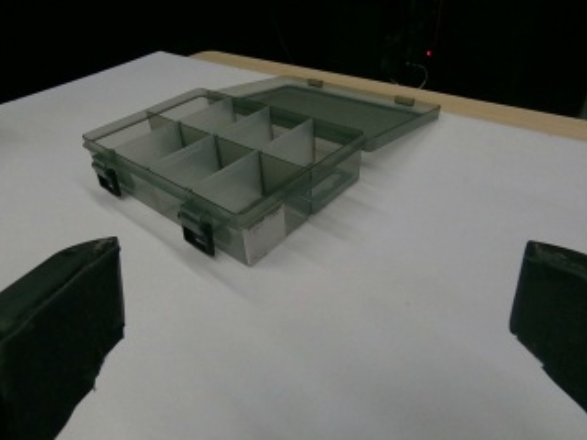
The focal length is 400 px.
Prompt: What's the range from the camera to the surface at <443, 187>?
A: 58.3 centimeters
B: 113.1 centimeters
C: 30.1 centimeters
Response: C: 30.1 centimeters

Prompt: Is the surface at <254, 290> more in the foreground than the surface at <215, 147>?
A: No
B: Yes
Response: B: Yes

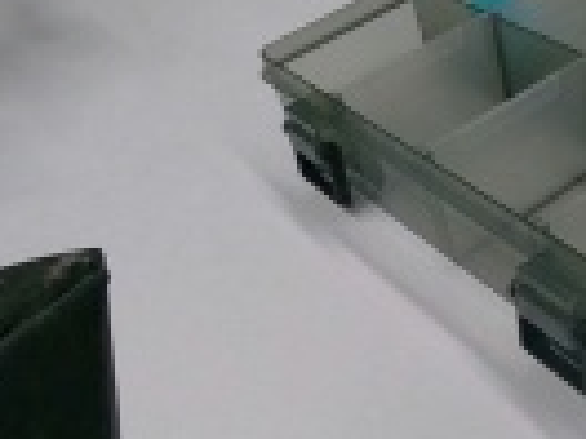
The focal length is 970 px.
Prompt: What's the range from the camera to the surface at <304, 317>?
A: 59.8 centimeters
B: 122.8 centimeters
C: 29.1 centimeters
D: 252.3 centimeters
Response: C: 29.1 centimeters

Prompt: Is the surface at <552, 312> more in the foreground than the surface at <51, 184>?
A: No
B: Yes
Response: B: Yes

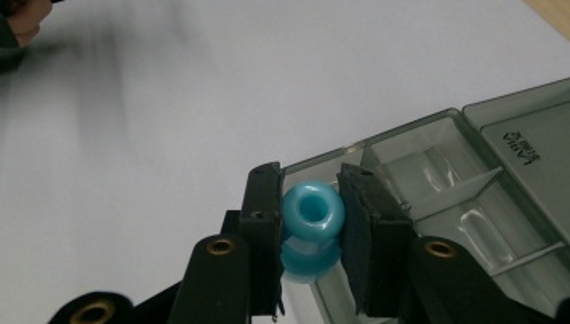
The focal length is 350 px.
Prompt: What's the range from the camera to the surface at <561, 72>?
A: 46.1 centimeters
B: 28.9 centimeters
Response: B: 28.9 centimeters

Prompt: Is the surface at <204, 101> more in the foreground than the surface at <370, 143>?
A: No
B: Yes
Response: A: No

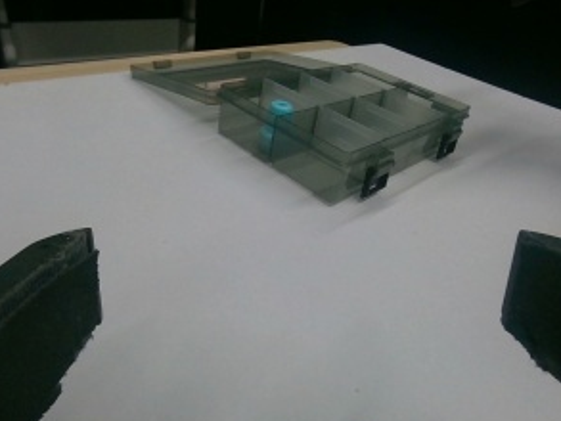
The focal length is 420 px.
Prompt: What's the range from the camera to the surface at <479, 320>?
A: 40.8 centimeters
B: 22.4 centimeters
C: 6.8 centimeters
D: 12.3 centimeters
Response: B: 22.4 centimeters

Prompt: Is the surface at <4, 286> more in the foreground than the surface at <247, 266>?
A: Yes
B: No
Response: A: Yes

